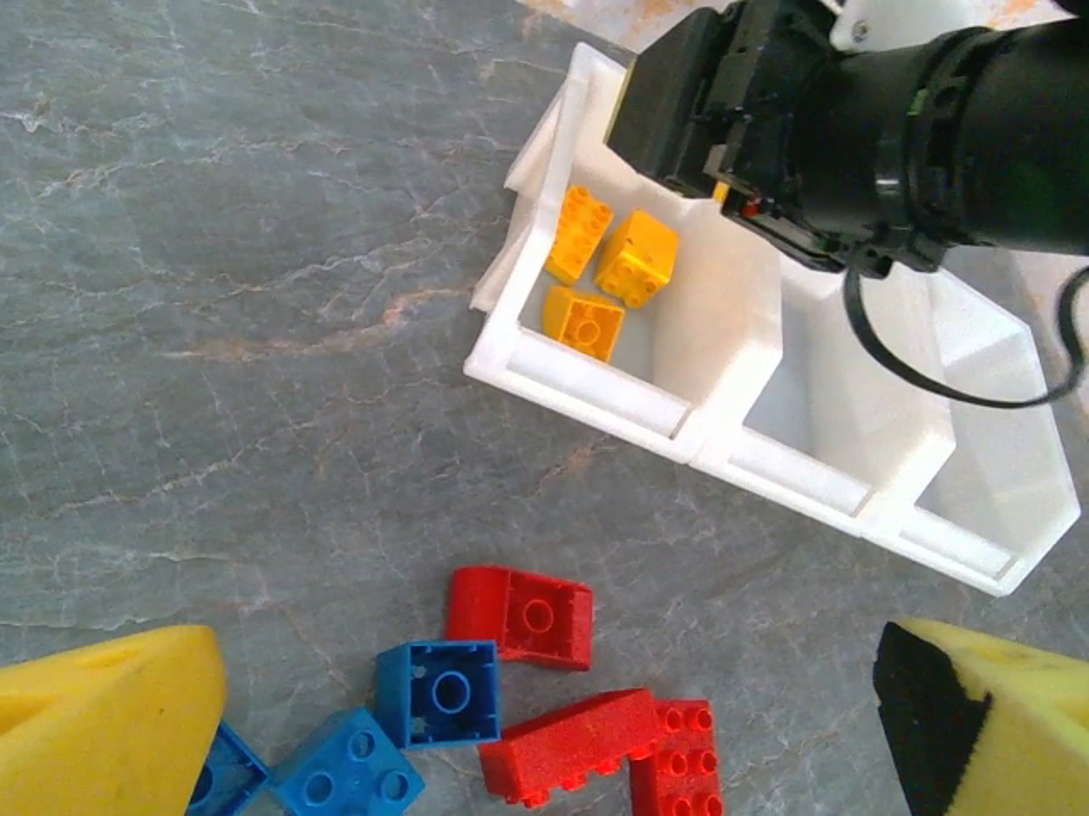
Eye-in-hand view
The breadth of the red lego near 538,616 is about 3.4 centimeters.
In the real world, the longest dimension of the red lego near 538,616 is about 5.9 centimeters.
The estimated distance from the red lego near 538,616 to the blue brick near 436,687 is 6.2 centimeters.
